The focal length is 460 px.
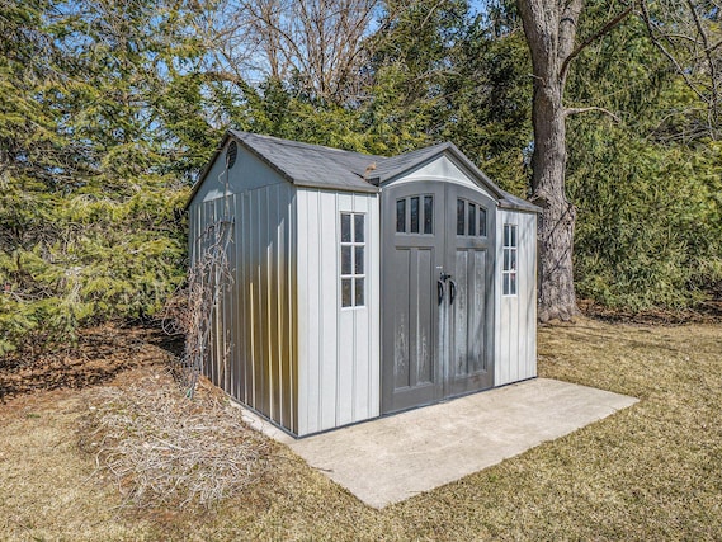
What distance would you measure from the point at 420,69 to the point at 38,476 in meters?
11.8

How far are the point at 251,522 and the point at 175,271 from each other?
410cm

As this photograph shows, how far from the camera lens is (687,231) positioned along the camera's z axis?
923 cm

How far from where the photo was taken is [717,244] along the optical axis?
9.02 metres

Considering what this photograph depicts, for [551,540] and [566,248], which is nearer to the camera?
[551,540]

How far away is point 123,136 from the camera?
604 cm

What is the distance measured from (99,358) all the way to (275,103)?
205 inches

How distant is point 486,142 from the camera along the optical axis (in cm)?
1134

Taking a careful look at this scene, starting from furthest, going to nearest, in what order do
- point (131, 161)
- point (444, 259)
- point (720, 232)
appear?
1. point (720, 232)
2. point (131, 161)
3. point (444, 259)

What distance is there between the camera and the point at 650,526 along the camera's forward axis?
2522 millimetres

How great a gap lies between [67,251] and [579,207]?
30.4ft

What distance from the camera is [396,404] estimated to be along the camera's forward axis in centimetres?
416

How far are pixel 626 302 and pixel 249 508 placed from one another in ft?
28.7

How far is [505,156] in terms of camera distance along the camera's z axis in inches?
447

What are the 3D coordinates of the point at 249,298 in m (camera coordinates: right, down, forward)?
(-1.04, 0.26, 4.29)

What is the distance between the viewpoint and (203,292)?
4.35 m

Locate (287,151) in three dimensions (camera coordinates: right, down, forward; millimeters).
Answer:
(-674, -1092, 4234)

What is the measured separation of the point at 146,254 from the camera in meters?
4.89

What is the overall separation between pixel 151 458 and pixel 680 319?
10.3 metres

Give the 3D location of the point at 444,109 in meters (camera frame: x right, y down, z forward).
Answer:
(2.13, -4.10, 11.83)

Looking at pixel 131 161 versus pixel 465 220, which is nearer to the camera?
pixel 465 220

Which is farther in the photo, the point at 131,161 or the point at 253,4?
the point at 253,4

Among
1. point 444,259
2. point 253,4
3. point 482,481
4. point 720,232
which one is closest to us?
point 482,481
